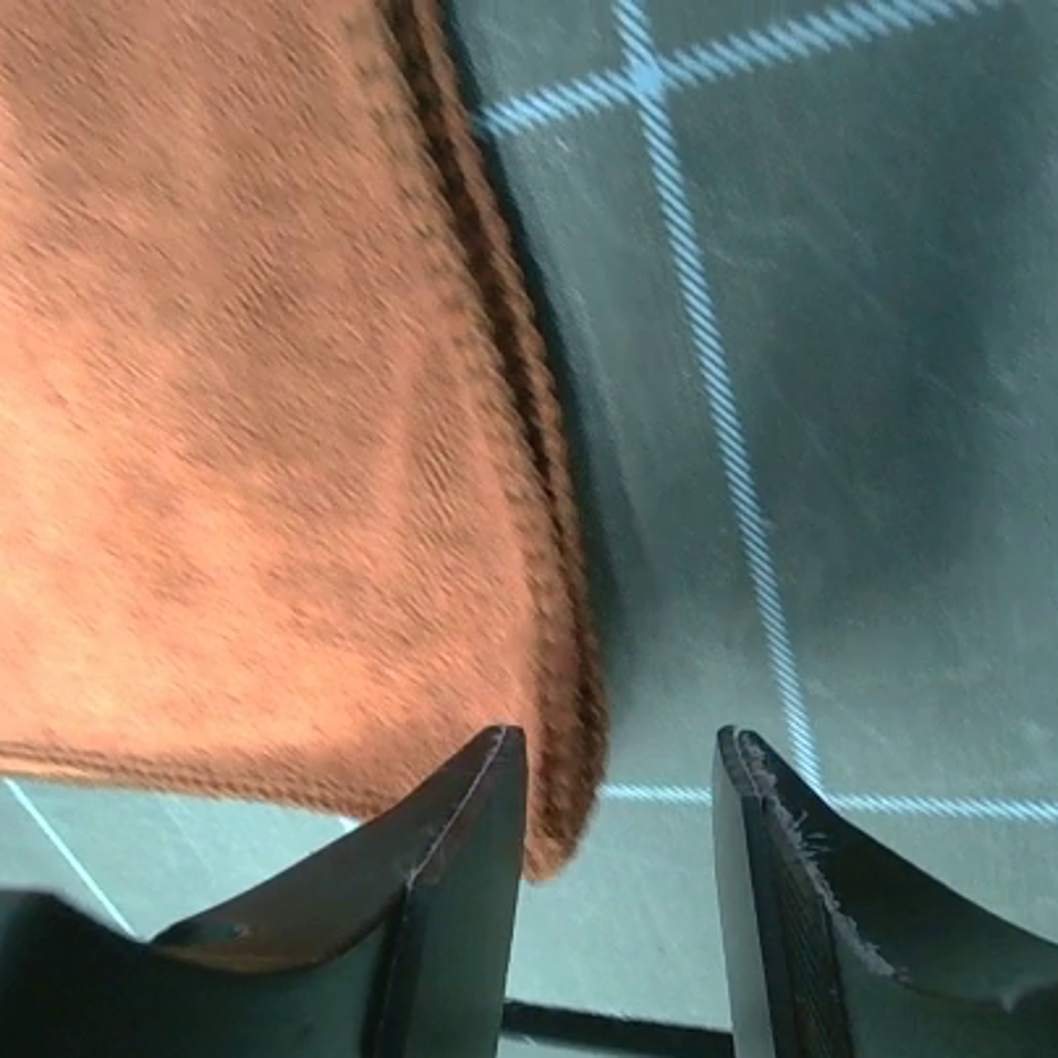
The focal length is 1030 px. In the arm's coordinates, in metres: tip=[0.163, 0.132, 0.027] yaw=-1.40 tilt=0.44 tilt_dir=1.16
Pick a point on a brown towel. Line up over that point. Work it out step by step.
Brown towel: at (187, 498)
Where the gripper would land: (659, 677)
Gap right in the picture ≈ -0.079 m
Gap up in the picture ≈ 0.021 m
Picture right, in the arm's axes = (cos(yaw), sin(yaw)) = (cos(-1.40), sin(-1.40)) = (0.170, -0.985)
Picture up, in the arm's axes = (-sin(yaw), cos(yaw)) = (0.985, 0.170)
Move = gap right × picture right + gap up × picture up = -0.079 × (0.170, -0.985) + 0.021 × (0.985, 0.170) = (0.007, 0.081) m
New position = tip + move = (0.163, 0.132) + (0.007, 0.081) = (0.170, 0.213) m
Length of the move = √(0.007² + 0.081²) = 0.081 m
Lined up already (within 0.02 m)? 0.081 ≥ 0.02, so no
